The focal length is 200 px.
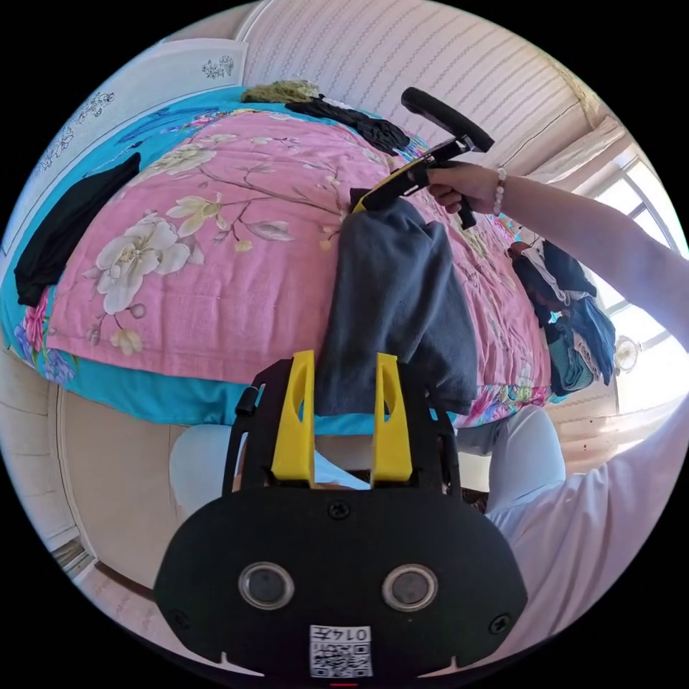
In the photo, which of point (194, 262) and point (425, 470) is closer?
point (425, 470)

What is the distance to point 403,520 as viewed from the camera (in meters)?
0.04

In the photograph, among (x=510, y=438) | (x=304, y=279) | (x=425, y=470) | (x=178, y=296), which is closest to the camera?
(x=425, y=470)

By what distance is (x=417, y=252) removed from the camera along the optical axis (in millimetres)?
250

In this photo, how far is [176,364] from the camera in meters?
0.14

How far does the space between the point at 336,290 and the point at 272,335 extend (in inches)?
3.25

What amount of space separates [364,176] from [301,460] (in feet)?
1.62

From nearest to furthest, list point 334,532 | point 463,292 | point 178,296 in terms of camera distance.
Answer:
point 334,532, point 178,296, point 463,292

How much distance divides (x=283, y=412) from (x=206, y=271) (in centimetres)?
17.1

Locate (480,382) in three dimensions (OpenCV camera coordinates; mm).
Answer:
(228, 52, 300)

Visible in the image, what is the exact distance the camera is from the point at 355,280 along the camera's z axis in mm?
215

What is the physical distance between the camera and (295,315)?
193 millimetres

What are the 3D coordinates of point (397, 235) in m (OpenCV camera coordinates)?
(0.071, -0.163, 0.251)

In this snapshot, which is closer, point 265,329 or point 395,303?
point 265,329

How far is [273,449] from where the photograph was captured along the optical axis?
6.6 centimetres

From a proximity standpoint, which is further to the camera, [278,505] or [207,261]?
[207,261]

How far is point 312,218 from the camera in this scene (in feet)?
0.76

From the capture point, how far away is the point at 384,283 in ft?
0.72

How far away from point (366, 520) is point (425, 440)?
0.127 ft

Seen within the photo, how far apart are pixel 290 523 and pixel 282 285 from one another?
19.6 cm

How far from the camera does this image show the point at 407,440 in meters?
0.07

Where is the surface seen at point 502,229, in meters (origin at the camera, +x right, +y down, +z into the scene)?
(0.902, -0.717, 0.837)

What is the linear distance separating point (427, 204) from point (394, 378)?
0.55 m
